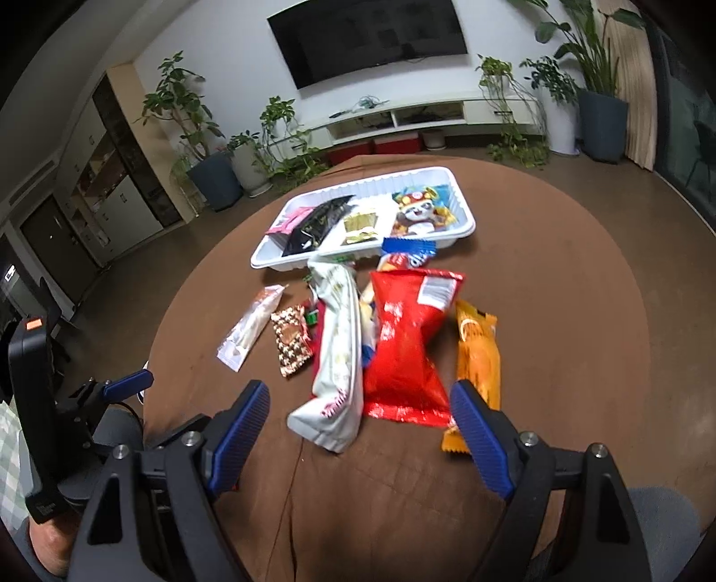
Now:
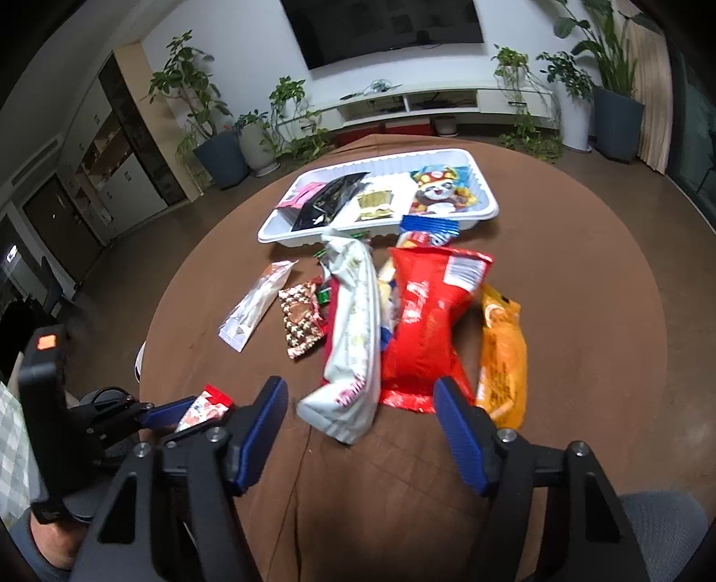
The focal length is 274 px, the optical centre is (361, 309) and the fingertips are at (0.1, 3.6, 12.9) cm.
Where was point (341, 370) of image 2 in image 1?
[326, 386]
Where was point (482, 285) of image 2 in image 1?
[455, 302]
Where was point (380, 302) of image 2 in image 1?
[361, 322]
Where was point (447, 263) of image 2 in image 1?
[421, 284]
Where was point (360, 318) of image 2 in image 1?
[342, 338]
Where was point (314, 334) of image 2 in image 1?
[303, 353]
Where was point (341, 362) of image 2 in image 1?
[326, 378]
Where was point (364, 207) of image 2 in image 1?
[349, 230]
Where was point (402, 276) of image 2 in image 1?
[380, 298]
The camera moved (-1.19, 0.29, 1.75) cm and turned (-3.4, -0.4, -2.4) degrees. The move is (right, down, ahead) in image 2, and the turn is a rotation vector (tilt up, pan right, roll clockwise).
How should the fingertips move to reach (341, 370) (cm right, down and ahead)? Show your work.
Same point in image 1: (326, 386)
Lens distortion: too large to triangulate
Depth by eye ≈ 16.2 cm
Right of the camera = (x - centre x) * depth / focal length = (341 - 361) * 16.2 / 274 = -1.2 cm
Down from the camera = (y - centre y) * depth / focal length = (370 - 309) * 16.2 / 274 = 3.6 cm
From the fingertips = (right, down, depth) - fingertips = (-1.2, 3.6, 16.2) - (0.1, 3.6, 12.9) = (-1.3, 0.0, 3.3) cm
Would the fingertips close on that exact spot? no
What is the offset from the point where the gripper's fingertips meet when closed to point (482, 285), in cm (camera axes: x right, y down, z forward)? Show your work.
Same point in image 1: (455, 302)
Lens distortion: too large to triangulate
Depth by eye ≈ 19.0 cm
Right of the camera ≈ 9.0 cm
Down from the camera ≈ -1.8 cm
From the fingertips = (right, down, depth) - fingertips = (9.0, -1.8, 19.0) - (0.1, 3.6, 12.9) = (8.9, -5.4, 6.1) cm
Would the fingertips close on that exact spot? no
